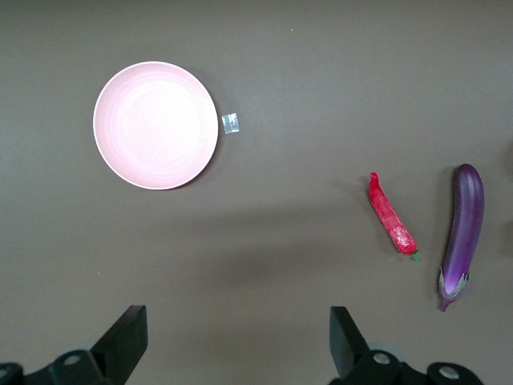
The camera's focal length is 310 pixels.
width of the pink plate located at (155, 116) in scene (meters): 0.196
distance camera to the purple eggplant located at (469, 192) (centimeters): 48.7
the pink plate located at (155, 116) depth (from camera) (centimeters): 50.4
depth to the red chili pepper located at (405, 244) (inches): 19.9
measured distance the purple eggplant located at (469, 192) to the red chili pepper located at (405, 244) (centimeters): 12.7
